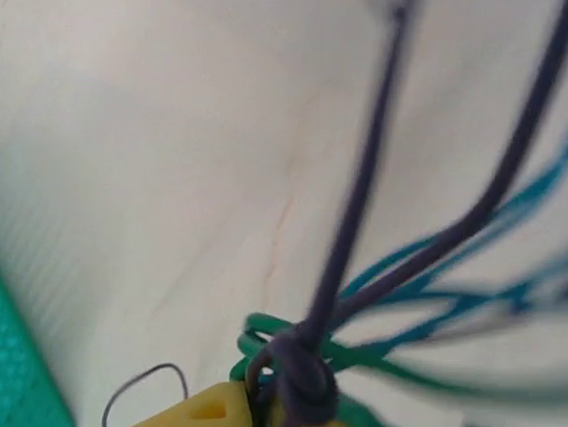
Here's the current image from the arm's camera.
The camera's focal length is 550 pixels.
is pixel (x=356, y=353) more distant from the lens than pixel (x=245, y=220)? no
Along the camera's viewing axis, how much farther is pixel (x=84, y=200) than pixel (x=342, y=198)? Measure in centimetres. 8.7 cm
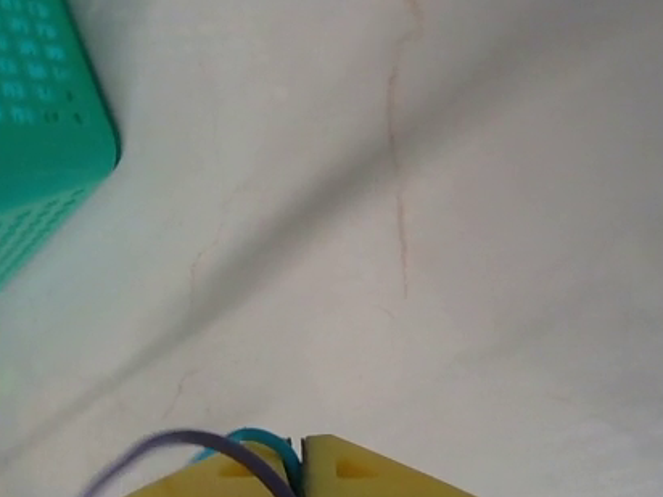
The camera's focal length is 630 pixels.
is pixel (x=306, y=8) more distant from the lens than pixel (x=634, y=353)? yes
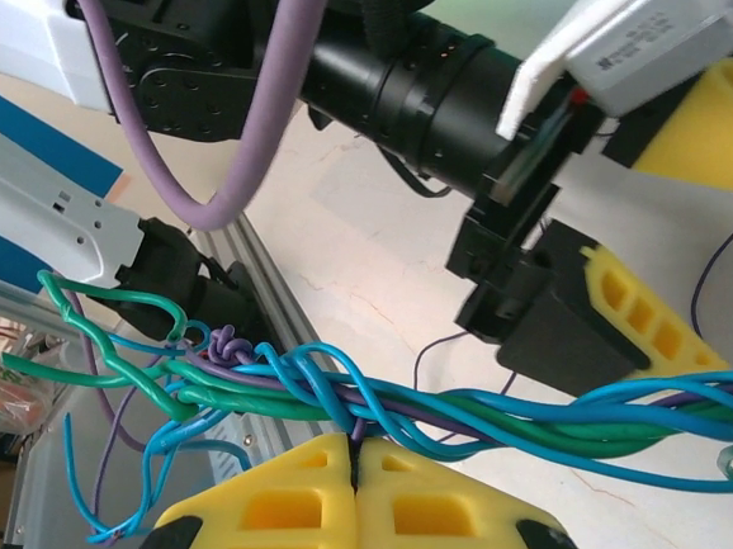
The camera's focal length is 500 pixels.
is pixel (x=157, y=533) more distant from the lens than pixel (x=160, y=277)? no
